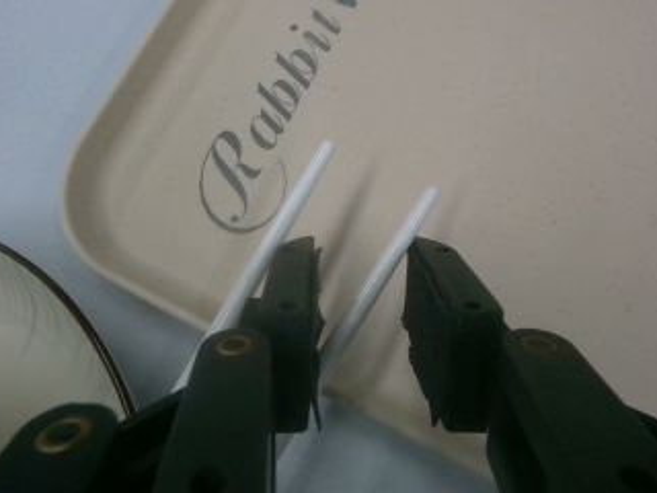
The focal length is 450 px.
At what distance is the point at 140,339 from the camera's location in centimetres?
13.8

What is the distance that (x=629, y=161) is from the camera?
0.451ft

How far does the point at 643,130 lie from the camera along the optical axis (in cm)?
14.0

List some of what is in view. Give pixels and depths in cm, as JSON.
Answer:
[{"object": "tray", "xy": [602, 155], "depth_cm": 13.9}]

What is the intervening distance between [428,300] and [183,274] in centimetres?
8.4

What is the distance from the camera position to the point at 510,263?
0.433 feet

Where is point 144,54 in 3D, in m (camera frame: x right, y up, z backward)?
(-0.063, 0.066, -0.151)

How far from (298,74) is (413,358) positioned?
0.351ft

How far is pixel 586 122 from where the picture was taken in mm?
142

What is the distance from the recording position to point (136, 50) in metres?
0.150

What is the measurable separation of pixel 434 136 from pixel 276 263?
0.081 metres

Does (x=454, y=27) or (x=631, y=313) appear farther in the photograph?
(x=454, y=27)

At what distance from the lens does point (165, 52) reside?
15.7 centimetres

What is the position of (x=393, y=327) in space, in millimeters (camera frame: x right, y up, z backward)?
(19, -23, -129)

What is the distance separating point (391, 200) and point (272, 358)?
3.17 inches

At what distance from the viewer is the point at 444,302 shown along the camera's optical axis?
0.077m

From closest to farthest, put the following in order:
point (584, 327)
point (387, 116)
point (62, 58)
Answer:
point (584, 327)
point (387, 116)
point (62, 58)

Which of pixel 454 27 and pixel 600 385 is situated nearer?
pixel 600 385
